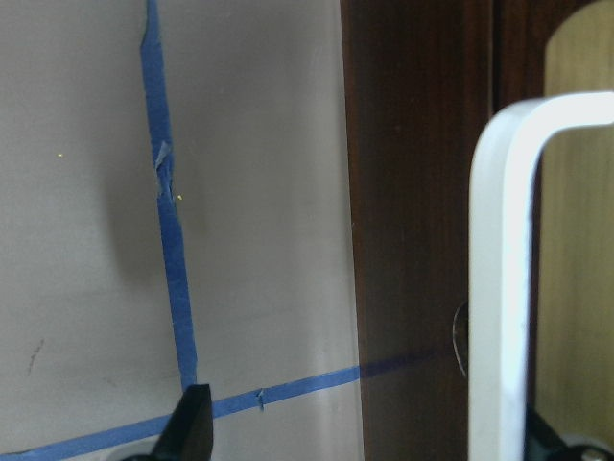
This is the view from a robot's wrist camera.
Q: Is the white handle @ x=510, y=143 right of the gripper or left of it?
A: right
